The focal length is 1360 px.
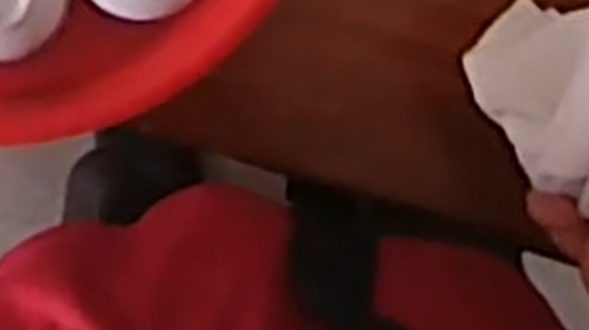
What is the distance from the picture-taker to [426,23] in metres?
0.54

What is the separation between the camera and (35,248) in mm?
510

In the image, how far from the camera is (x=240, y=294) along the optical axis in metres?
0.45

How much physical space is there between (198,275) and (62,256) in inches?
2.52

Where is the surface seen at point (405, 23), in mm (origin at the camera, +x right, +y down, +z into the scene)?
(44, -56, 542)

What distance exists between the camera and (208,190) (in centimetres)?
52.6

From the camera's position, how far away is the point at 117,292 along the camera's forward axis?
0.46 metres

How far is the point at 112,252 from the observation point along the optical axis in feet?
1.60

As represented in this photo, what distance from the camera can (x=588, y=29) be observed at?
451 mm

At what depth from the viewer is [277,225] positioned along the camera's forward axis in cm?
48.6

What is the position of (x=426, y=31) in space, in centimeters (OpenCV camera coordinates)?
(5.2, -5.3, 54.3)

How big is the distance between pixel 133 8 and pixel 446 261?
14.4cm

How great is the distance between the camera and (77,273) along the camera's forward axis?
1.567 ft

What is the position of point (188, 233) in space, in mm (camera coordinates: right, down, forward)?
(-38, 24, 492)
